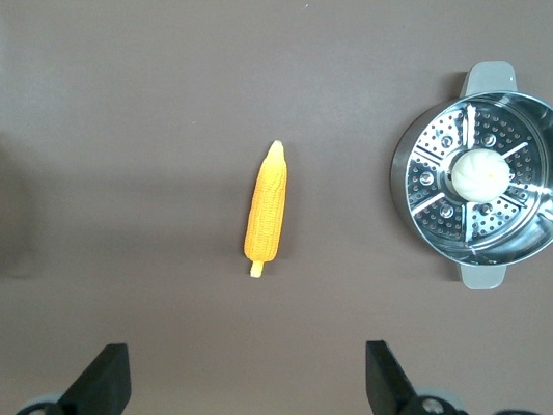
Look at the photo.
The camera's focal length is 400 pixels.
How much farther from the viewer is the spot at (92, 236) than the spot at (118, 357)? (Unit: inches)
19.2
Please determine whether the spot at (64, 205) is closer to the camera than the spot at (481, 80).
no
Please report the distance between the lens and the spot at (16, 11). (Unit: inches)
22.7
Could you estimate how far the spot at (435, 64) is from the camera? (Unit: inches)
22.6
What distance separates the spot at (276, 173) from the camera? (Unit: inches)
22.3
